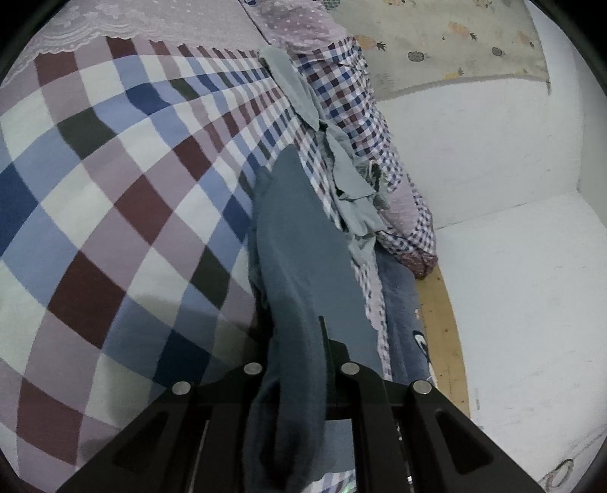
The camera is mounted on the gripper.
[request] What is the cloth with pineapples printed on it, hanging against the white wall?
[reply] It looks like a curtain or wall hanging with a pineapple print.
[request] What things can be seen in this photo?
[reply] A checked bed sheet, a blue-grey cloth, a pale grey-green garment, small-check bedding, lace-edged fabric, a pineapple-print cloth, a wooden strip, white walls and a black gripper are in view.
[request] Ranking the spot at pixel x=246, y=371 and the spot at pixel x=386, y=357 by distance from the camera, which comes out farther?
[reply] spot at pixel x=386, y=357
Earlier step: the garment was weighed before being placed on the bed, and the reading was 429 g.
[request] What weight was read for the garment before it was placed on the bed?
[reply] 429 g
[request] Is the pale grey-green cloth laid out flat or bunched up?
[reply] It is bunched up and crumpled.
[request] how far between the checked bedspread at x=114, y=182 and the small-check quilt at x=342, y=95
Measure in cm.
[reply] 73.5
